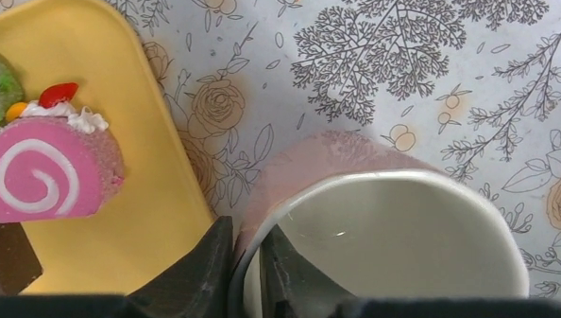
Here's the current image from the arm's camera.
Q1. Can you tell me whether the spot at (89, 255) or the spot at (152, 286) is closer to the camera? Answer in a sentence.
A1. Out of the spot at (89, 255) and the spot at (152, 286), closest to the camera is the spot at (152, 286).

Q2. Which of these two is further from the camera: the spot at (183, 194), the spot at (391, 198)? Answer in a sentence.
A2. In terms of distance to the camera, between the spot at (183, 194) and the spot at (391, 198) the larger belongs to the spot at (183, 194).

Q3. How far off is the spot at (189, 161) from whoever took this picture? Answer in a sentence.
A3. The camera is separated from the spot at (189, 161) by 21.3 cm.

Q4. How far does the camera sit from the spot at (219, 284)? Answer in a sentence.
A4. The distance from the camera to the spot at (219, 284) comes out to 9.3 cm.

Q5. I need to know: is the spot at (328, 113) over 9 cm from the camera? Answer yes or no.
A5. yes

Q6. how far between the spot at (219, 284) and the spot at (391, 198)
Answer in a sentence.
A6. Between the spot at (219, 284) and the spot at (391, 198), the distance is 9.5 cm.

